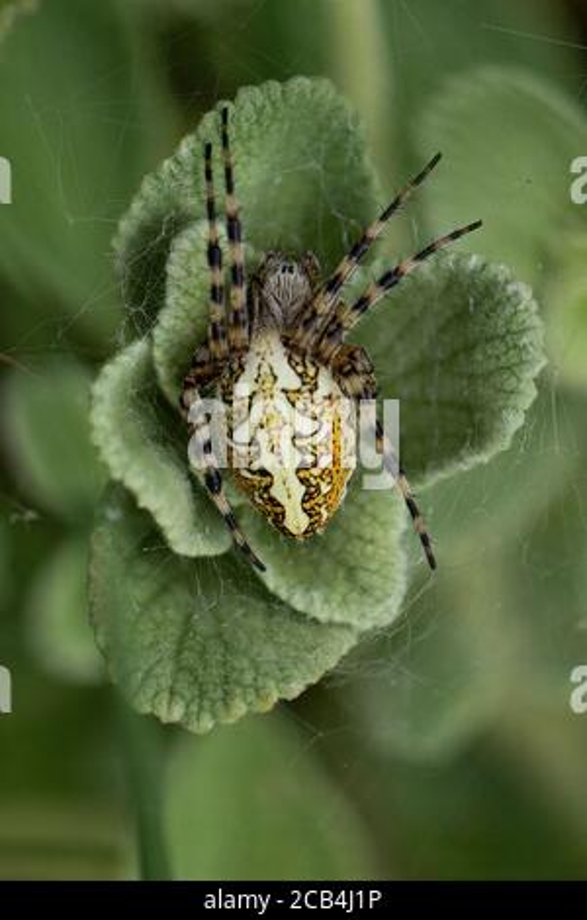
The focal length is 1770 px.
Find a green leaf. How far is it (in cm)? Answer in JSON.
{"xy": [196, 627], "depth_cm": 8.4}
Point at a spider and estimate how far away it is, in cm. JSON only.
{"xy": [290, 363], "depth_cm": 8.7}
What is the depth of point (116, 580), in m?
0.08
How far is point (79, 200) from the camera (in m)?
0.10
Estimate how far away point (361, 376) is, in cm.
8.7
